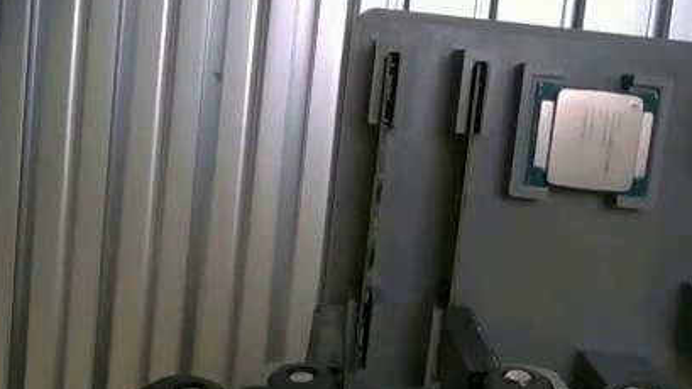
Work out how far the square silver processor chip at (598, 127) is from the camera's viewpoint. 28 cm
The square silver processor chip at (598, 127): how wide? 4 cm
